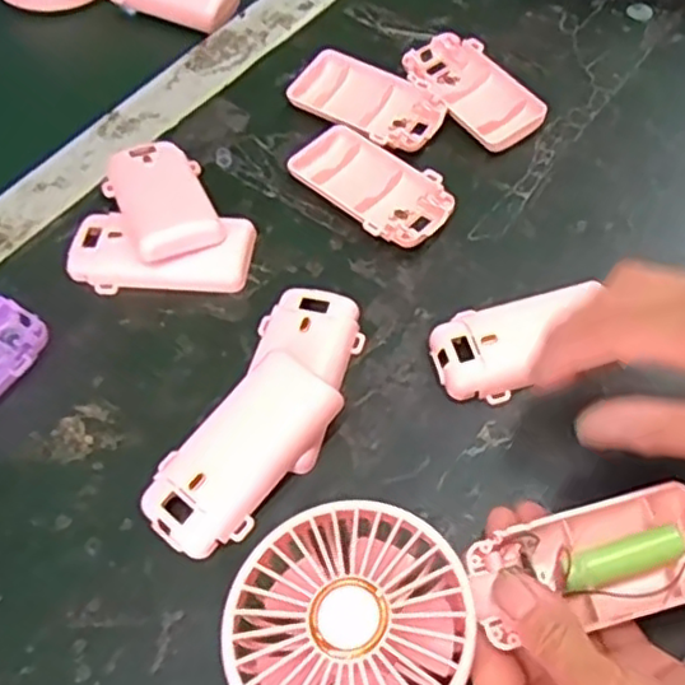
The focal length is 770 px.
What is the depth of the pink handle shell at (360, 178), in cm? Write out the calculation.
Edge pixels: (298, 151), (443, 224)
Real span ≈ 9.1 cm
Span in pixels = sqrt((443 - 298)^2 + (224 - 151)^2) = 162 px
Depth = focal length * real span / span in pixels = 770 * 9.1 / 162 = 43.3 cm
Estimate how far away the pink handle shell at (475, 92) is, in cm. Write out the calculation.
Edge pixels: (426, 44), (528, 136)
Real span ≈ 8.4 cm
Span in pixels = sqrt((528 - 426)^2 + (136 - 44)^2) = 137 px
Depth = focal length * real span / span in pixels = 770 * 8.4 / 137 = 47.2 cm
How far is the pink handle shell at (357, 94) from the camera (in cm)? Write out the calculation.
Edge pixels: (302, 71), (436, 132)
Real span ≈ 9.0 cm
Span in pixels = sqrt((436 - 302)^2 + (132 - 71)^2) = 147 px
Depth = focal length * real span / span in pixels = 770 * 9.0 / 147 = 47.1 cm
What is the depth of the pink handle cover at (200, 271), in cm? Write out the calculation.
Edge pixels: (68, 252), (253, 252)
Real span ≈ 9.9 cm
Span in pixels = 253 - 68 = 185 px
Depth = focal length * real span / span in pixels = 770 * 9.9 / 185 = 41.2 cm
